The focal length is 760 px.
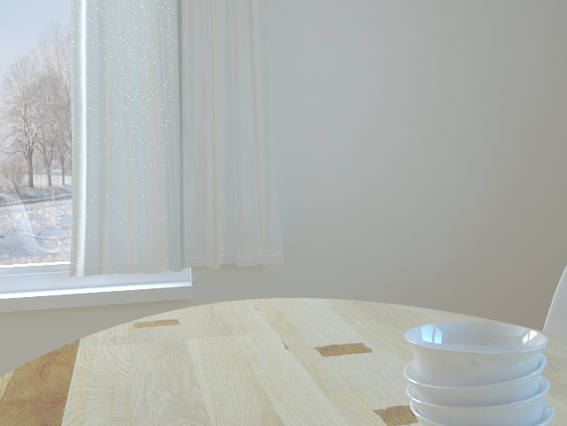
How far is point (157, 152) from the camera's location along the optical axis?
2.81 metres

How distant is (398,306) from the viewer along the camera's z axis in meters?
1.69

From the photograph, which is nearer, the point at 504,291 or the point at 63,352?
the point at 63,352

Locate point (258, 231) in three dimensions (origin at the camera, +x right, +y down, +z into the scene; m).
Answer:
(-0.09, 0.07, 2.97)

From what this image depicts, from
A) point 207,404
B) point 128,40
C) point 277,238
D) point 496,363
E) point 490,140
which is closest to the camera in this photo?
point 496,363

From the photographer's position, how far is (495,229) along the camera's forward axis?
10.7ft

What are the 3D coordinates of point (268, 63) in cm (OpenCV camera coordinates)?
(-6, -58, 292)

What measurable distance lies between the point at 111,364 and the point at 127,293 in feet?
5.29

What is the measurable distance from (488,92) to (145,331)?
213 centimetres

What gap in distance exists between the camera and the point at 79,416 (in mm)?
1093

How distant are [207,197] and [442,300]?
3.58 feet

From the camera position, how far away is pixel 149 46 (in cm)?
279

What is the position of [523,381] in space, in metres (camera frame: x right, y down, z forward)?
(0.24, 0.17, 0.78)

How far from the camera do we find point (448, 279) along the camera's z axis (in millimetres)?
3225

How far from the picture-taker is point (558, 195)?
10.8 feet

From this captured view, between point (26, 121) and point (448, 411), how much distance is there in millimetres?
2474

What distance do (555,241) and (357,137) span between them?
1000 millimetres

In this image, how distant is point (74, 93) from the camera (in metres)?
2.83

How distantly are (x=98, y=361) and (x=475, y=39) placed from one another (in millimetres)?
2342

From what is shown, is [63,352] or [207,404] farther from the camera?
[63,352]

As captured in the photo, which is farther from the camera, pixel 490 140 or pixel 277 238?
pixel 490 140

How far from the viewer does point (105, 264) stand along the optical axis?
9.30 feet

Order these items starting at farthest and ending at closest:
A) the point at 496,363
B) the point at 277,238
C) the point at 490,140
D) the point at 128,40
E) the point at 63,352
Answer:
the point at 490,140
the point at 277,238
the point at 128,40
the point at 63,352
the point at 496,363
